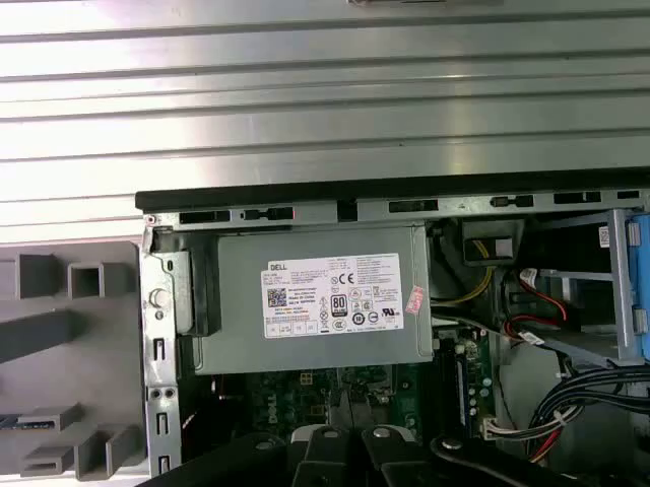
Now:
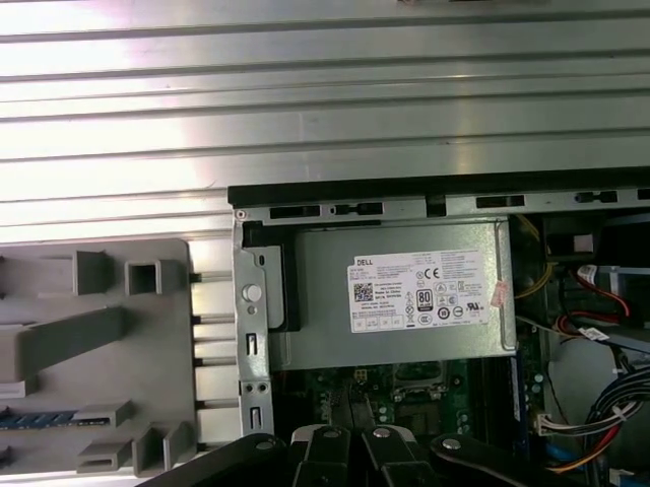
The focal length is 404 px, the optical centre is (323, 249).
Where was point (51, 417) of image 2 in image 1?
out of view
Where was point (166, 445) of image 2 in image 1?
[108, 449]
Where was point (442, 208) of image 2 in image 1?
[353, 213]
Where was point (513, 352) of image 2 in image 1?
[429, 358]
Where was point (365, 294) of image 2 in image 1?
[278, 300]
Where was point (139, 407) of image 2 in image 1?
[88, 410]
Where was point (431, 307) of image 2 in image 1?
[345, 313]
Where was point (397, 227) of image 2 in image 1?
[312, 232]
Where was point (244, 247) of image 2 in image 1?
[152, 252]
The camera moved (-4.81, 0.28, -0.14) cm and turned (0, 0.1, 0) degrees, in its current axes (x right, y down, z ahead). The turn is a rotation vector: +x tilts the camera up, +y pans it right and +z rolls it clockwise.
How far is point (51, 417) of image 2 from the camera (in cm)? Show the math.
In image 1: out of view, so can't triangulate
Estimated depth ~ 35.5 cm
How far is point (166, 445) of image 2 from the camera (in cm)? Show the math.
In image 1: (108, 449)
Lens distortion: small
Corrected for the turn = (108, 449) rotated by (0, -0.1, 0) degrees = (107, 449)
Parallax in x = 107 - 166 = -59 px
Pixels from centre = 107 - 323 = -216 px
Depth = (focal length * move right - pixels from centre * move ahead) / parallax = (404 * (-4.81) - (-216) * (-0.14)) / (-59) = (-1943.24 - 30.24) / (-59) = -1973.48 / (-59) = 33.4 cm
